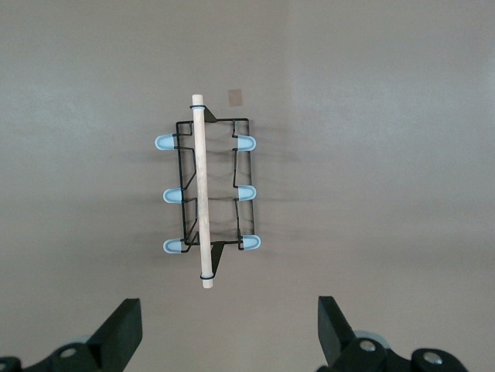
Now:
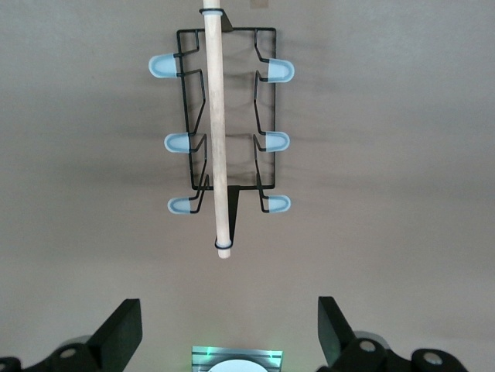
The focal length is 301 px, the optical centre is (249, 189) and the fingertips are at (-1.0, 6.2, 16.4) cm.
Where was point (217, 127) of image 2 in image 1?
[201, 181]
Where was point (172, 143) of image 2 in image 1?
[169, 196]
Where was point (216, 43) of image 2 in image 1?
[201, 126]
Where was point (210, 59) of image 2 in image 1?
[196, 135]
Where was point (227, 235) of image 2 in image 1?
[210, 268]
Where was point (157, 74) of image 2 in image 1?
[160, 147]
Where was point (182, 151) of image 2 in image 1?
[177, 202]
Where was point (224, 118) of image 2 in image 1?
[206, 175]
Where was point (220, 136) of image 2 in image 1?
[204, 188]
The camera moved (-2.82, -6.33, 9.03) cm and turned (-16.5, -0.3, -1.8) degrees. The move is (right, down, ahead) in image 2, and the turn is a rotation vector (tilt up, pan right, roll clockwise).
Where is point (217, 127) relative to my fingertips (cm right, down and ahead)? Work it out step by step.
Same point in image 1: (201, 181)
Lens distortion: small
Corrected for the turn = (201, 181) rotated by (16.5, 0.3, 1.8) degrees = (202, 90)
Disparity in y = 90 - 127 = -37 px
Pixels from centre = 90 - 189 = -99 px
Depth = (focal length · move down - pixels from centre · move ahead) / disparity = (301 · (-6.33) - (-99) · 9.03) / (-37) = (-1905.33 - (-893.97)) / (-37) = -1011.36 / (-37) = 27.3 cm
Right of the camera = (x - centre x) · depth / focal length = (217 - 249) · 27.3 / 301 = -2.9 cm
Down from the camera = (y - centre y) · depth / focal length = (127 - 189) · 27.3 / 301 = -5.6 cm
Offset = (right, down, depth) - fingertips = (-2.9, -5.6, 27.3) - (-1.0, 6.2, 16.4) = (-1.9, -11.8, 10.9) cm
If I closed now, would that point be between the fingertips? no
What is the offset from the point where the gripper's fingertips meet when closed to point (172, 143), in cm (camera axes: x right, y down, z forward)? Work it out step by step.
Same point in image 1: (169, 196)
Lens distortion: small
Corrected for the turn = (169, 196) rotated by (16.5, 0.3, 1.8) degrees = (169, 105)
Disparity in y = 105 - 143 = -38 px
Pixels from centre = 105 - 189 = -84 px
Depth = (focal length · move down - pixels from centre · move ahead) / disparity = (301 · (-6.33) - (-84) · 9.03) / (-38) = (-1905.33 - (-758.52)) / (-38) = -1146.81 / (-38) = 30.2 cm
Right of the camera = (x - centre x) · depth / focal length = (172 - 249) · 30.2 / 301 = -7.7 cm
Down from the camera = (y - centre y) · depth / focal length = (143 - 189) · 30.2 / 301 = -4.6 cm
Offset = (right, down, depth) - fingertips = (-7.7, -4.6, 30.2) - (-1.0, 6.2, 16.4) = (-6.7, -10.8, 13.8) cm
If I closed now, would that point be between the fingertips? no
